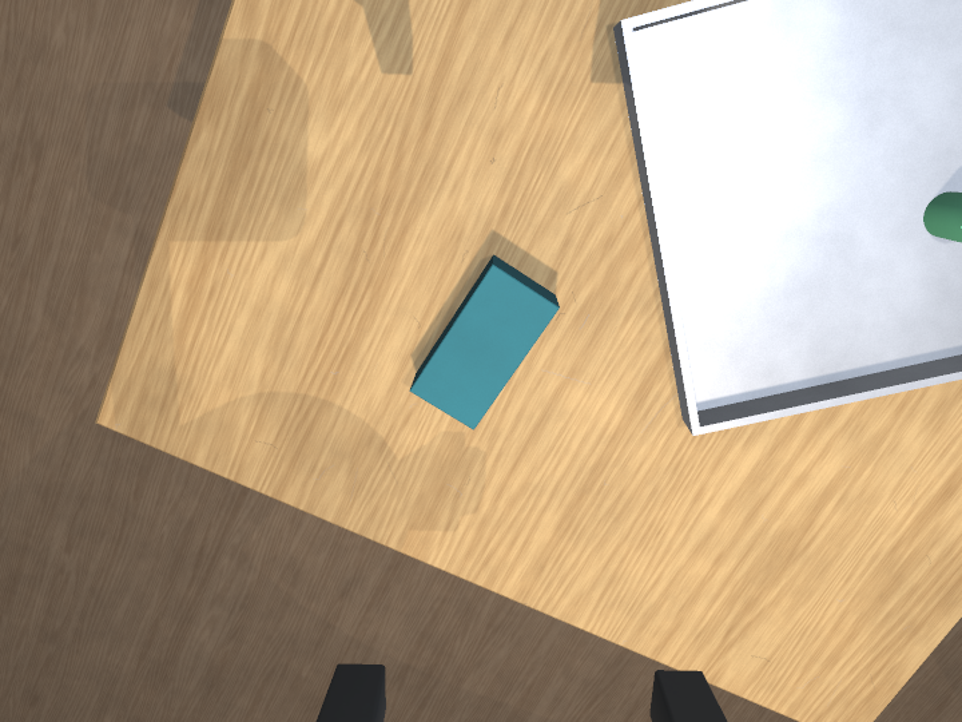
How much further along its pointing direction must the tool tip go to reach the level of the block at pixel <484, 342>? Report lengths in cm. 21.4 centimetres
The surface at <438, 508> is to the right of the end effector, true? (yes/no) no
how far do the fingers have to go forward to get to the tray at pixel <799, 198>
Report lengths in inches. 9.2 inches
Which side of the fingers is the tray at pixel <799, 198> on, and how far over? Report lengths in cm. 14.6 centimetres to the right
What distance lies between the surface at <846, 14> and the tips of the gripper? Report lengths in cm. 32.1 centimetres
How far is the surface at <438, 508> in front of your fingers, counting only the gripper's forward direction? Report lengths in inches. 9.6 inches
